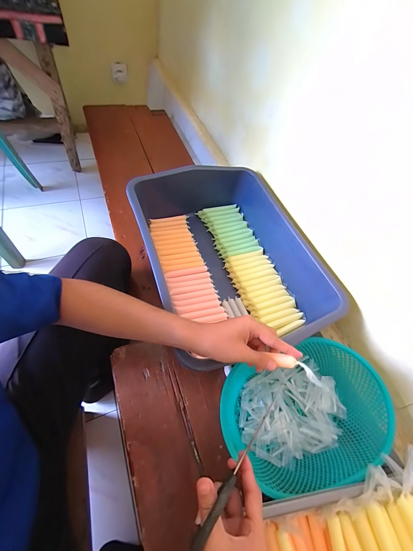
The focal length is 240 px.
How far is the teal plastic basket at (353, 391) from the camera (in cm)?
45.2
